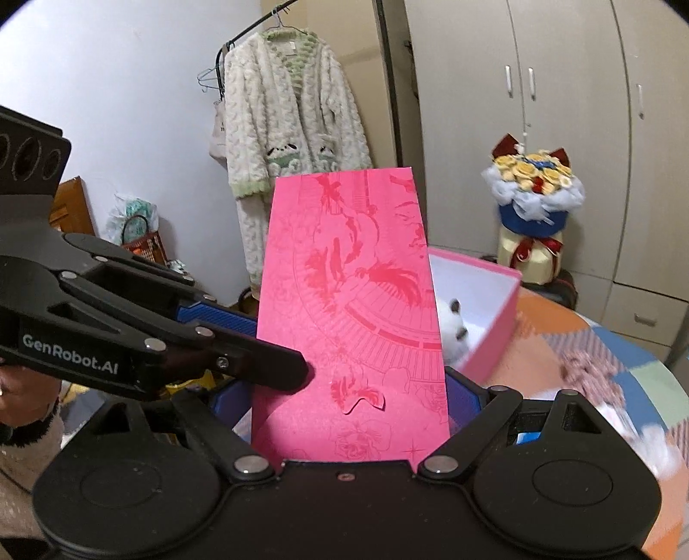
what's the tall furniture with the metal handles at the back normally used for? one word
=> storage
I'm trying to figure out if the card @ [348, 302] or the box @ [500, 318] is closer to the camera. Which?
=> the card
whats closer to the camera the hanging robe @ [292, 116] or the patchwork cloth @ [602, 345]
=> the patchwork cloth
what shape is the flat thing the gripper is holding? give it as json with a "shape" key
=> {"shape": "rectangle"}
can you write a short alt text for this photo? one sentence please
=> a black gripper holds up a bright pink printed card in a bedroom with a wardrobe and hanging clothes behind it.
